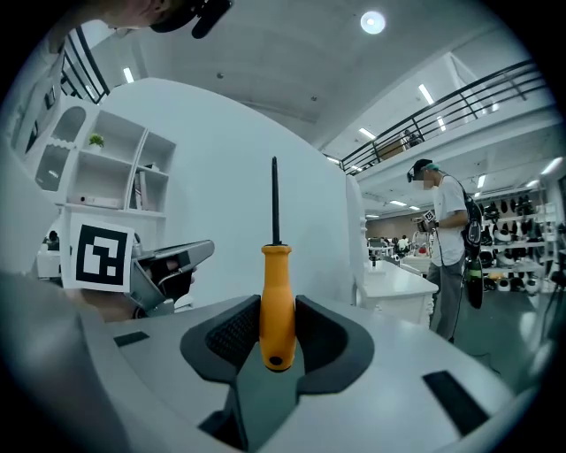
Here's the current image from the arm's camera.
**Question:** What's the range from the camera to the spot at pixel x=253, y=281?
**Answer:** 116.6cm

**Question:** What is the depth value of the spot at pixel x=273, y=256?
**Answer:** 9.8cm

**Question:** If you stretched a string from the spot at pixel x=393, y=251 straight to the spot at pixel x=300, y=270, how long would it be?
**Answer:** 611.6cm

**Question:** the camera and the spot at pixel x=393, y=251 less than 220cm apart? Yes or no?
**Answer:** no

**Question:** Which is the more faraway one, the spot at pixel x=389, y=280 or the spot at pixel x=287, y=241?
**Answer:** the spot at pixel x=287, y=241

